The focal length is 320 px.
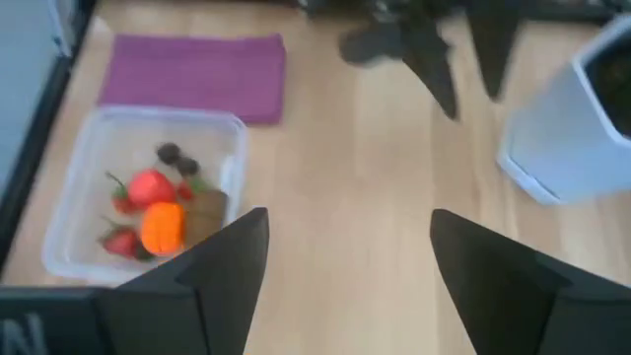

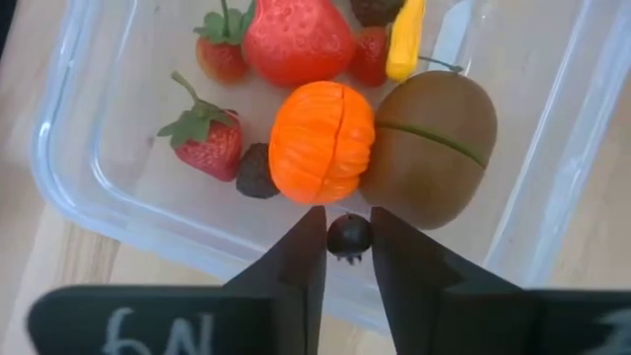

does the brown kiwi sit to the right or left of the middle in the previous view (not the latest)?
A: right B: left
B: left
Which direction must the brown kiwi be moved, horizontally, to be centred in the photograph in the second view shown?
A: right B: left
B: left
